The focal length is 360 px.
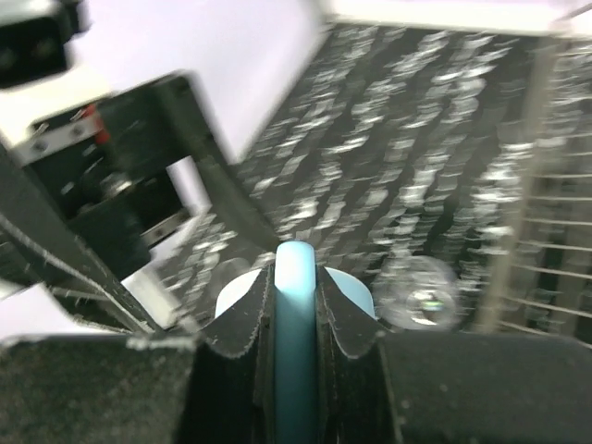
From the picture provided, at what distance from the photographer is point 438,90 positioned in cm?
60.0

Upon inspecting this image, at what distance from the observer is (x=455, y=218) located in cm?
50.4

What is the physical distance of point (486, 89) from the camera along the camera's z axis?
0.558 metres

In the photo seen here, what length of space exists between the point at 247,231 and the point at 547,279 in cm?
38.3

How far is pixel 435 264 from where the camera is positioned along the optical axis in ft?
1.621

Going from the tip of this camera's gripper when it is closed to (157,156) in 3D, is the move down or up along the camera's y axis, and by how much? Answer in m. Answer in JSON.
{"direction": "up", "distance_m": 0.062}

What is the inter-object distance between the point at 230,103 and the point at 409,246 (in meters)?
0.519

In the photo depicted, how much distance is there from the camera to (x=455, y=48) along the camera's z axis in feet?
2.021

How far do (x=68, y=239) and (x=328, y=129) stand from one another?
0.578 m

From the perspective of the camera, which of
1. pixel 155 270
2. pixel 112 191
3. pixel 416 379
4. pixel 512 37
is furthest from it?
pixel 155 270

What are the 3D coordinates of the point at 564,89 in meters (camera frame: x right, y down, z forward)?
(0.368, -0.190, 0.497)

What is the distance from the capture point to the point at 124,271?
227 millimetres

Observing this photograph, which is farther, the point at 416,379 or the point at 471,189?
the point at 471,189

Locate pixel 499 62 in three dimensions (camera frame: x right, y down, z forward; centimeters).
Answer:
(31.5, -25.7, 56.3)

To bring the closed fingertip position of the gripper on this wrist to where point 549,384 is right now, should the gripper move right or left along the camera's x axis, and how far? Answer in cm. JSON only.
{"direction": "right", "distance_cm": 2.4}

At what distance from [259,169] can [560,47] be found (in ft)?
1.747

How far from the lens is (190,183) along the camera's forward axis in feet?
2.517

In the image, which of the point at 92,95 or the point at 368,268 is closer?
the point at 92,95

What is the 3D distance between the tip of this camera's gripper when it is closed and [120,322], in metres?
0.105

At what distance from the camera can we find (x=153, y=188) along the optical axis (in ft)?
0.789

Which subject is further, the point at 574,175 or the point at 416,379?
the point at 574,175

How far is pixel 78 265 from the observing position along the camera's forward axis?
16.7 cm

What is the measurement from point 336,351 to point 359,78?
718mm

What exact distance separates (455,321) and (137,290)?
0.641 m

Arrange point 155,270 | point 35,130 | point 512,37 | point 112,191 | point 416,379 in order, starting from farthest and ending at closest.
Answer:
point 155,270 > point 512,37 > point 112,191 > point 35,130 > point 416,379

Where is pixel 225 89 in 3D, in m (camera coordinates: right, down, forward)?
(-0.161, -0.296, 0.781)

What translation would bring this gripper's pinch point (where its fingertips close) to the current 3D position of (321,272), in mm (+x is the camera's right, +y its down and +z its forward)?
(10, -2, -16)
